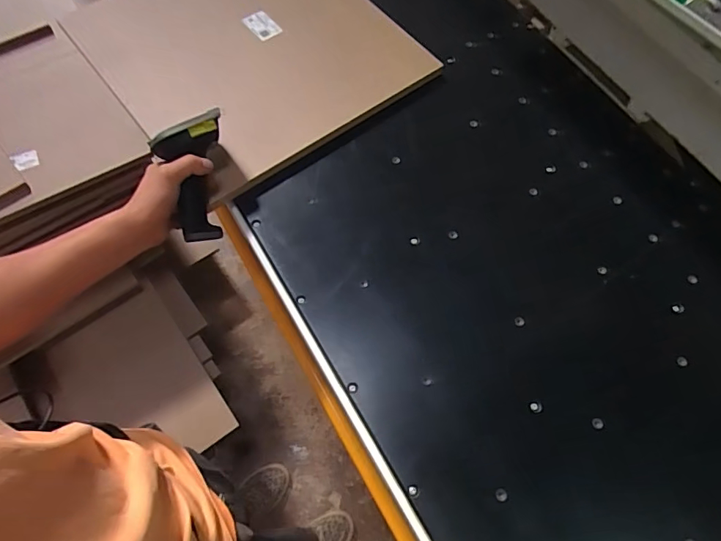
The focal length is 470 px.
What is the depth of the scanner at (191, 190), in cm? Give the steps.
Endpoints: (186, 120), (188, 242)
Actual size ~ 15.7 cm
Size in the image = sqrt((188 - 186)**2 + (242 - 120)**2) = 122 px
Distance = focal length * actual size / size in the image = 470 * 15.7 / 122 = 60.5 cm
